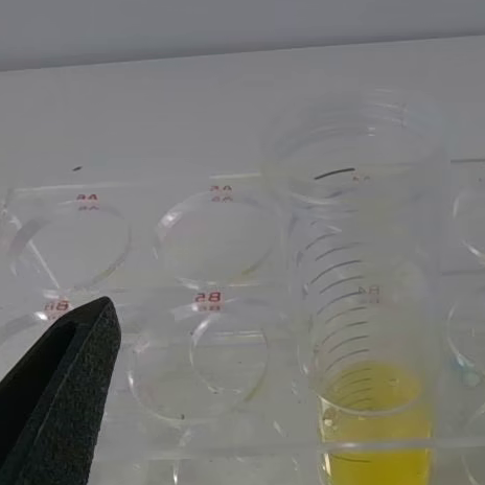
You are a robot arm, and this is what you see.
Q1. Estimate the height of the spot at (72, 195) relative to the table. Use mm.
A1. It's 0 millimeters up.

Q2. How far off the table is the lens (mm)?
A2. The camera is at 198 millimeters.

